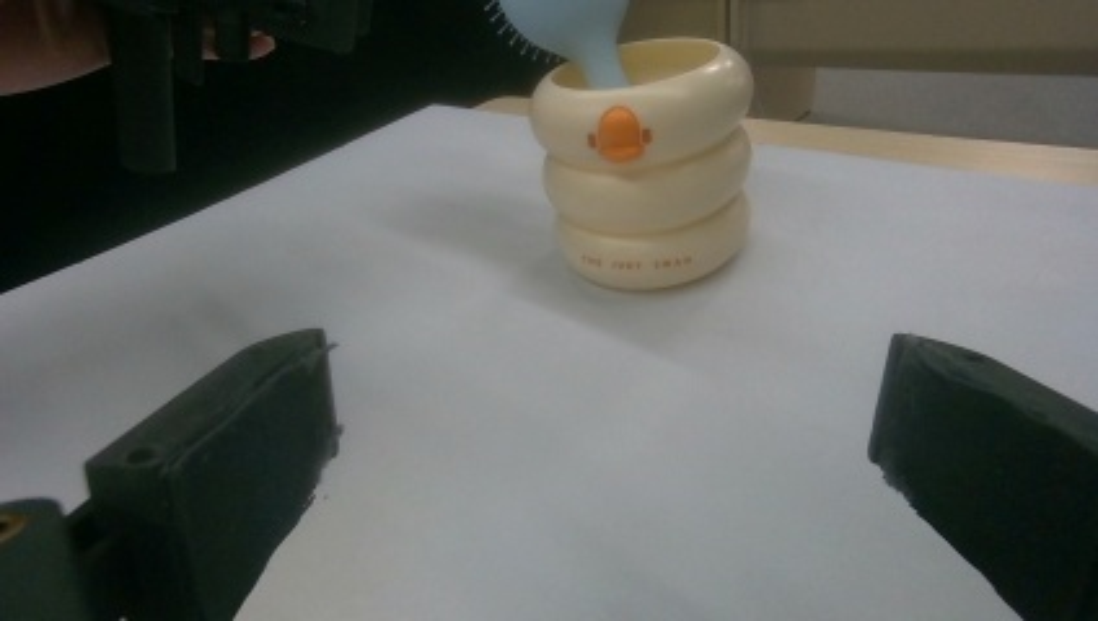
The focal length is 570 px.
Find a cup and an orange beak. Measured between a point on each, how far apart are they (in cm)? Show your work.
Cup: at (643, 166), depth ≈ 23.9 cm
Orange beak: at (617, 130), depth ≈ 22.7 cm
Gap in the image plane ≈ 1.7 cm
Depth gap = 23.9 − 22.7 = 1.2 cm
Total distance = √(gap in the image plane² + depth gap²) = √(1.7² + 1.2²) = 2.1 cm
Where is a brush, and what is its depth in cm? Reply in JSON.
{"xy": [578, 32], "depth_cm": 25.3}
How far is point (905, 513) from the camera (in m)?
0.17
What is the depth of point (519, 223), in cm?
37.1
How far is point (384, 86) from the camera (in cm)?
78.0
